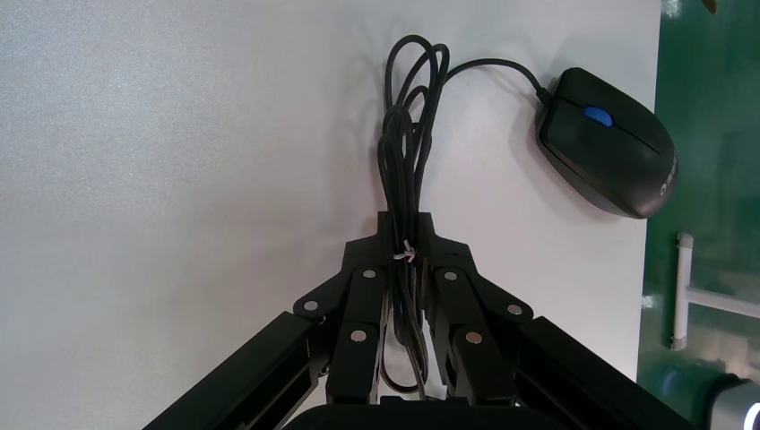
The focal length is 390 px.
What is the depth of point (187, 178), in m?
0.153
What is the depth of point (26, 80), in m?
0.132
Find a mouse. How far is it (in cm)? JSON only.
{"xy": [609, 143], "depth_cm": 21.6}
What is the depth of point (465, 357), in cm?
8.3
